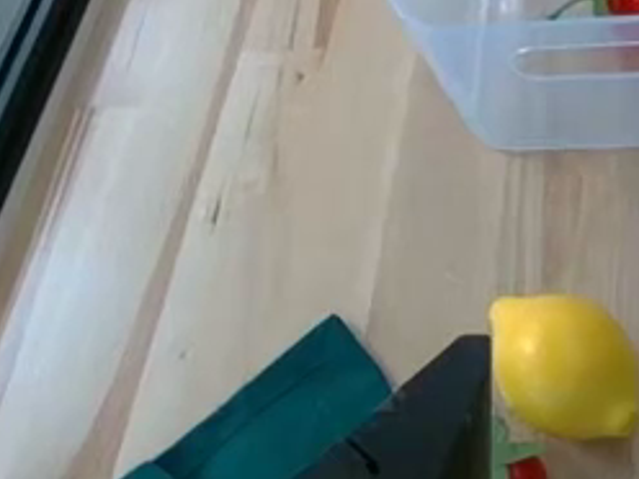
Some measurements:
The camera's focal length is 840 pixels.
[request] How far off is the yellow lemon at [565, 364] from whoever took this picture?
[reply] About 25.0 cm
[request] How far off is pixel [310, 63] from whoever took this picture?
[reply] About 39.2 cm
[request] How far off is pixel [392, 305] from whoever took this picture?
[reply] About 31.9 cm
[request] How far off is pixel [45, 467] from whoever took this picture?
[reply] About 34.2 cm
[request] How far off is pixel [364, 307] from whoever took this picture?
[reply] About 32.3 cm
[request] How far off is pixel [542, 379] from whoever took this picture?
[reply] About 25.2 cm
